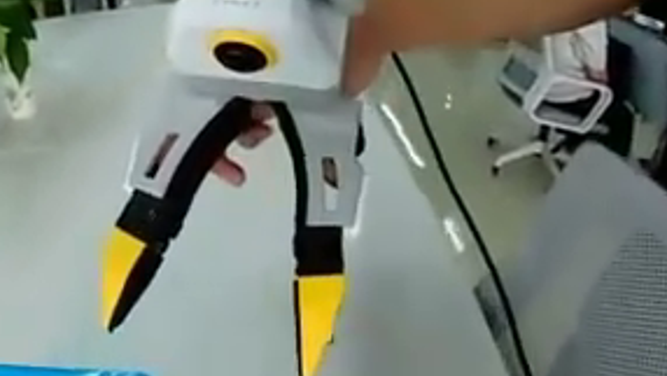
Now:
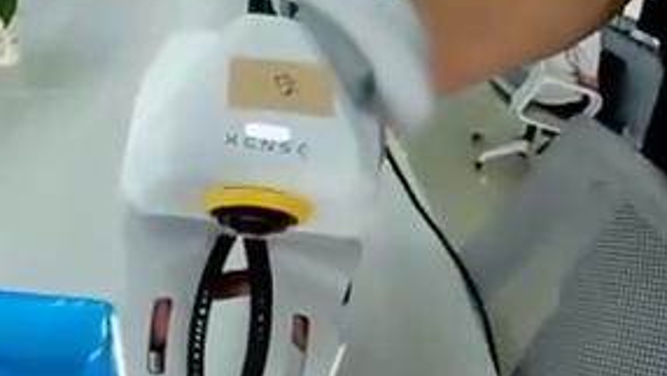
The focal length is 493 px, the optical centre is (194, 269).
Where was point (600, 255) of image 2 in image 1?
[613, 284]
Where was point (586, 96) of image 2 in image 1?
[596, 91]
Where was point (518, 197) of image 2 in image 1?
[539, 218]
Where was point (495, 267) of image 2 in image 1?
[514, 297]
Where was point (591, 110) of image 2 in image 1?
[602, 105]
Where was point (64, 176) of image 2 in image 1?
[91, 235]
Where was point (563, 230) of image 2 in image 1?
[577, 259]
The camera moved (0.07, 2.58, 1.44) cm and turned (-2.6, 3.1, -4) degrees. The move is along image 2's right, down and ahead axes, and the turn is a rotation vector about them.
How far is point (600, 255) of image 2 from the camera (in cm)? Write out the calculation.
Same point in image 1: (613, 284)
Lens distortion: too large to triangulate
Depth ≈ 23.2 cm
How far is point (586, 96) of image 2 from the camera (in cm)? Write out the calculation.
Same point in image 1: (596, 91)
Lens distortion: too large to triangulate
Depth ≈ 142.0 cm
